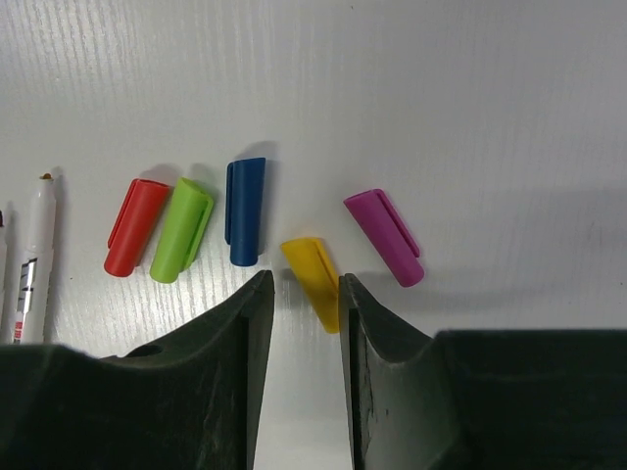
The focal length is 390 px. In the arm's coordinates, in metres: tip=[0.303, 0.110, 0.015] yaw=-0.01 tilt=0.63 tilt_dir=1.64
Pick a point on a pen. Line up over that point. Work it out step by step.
Pen: pixel (39, 210)
Where the gripper would land: (313, 273)
Offset right in the picture ≈ -0.106 m
Offset up in the picture ≈ 0.024 m
Picture right, in the arm's axes = (cos(yaw), sin(yaw)) = (cos(-0.01), sin(-0.01)) = (1.000, -0.010)
Picture up, in the arm's axes = (-sin(yaw), cos(yaw)) = (0.010, 1.000)
Move = offset right · picture right + offset up · picture up = -0.106 · (1.000, -0.010) + 0.024 · (0.010, 1.000) = (-0.106, 0.025) m
Goal = tip + move = (0.303, 0.110) + (-0.106, 0.025) = (0.197, 0.135) m
Length of the move = √((-0.106)² + 0.025²) = 0.109 m
Already lined up (within 0.02 m)? 0.109 ≥ 0.02, so no
